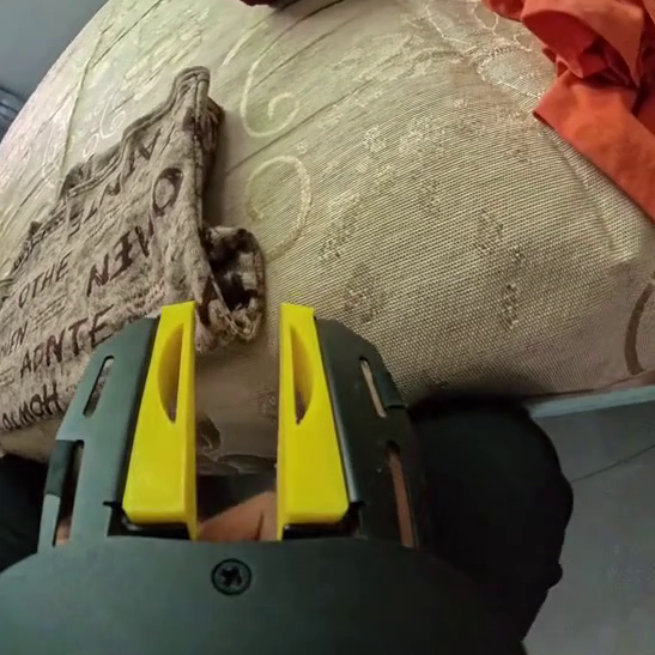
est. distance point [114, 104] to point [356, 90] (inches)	23
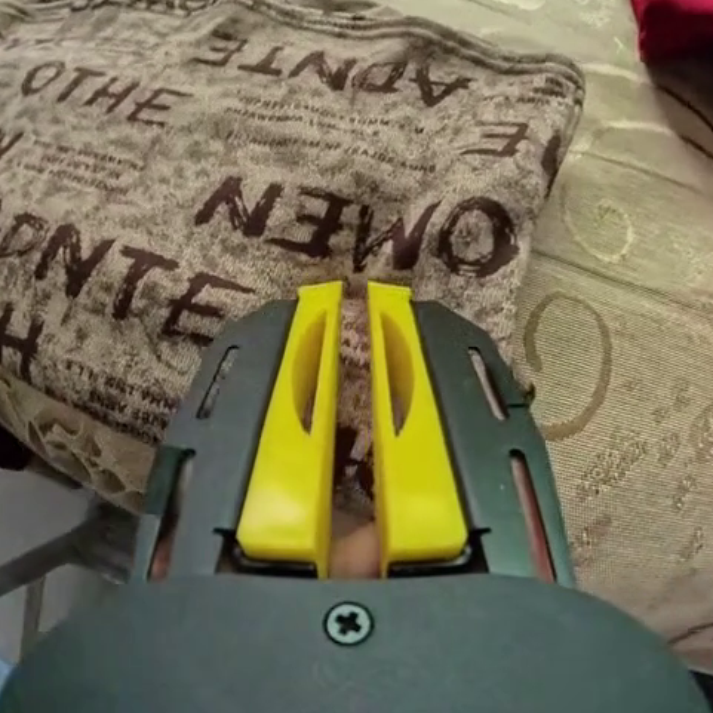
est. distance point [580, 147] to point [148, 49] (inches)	15
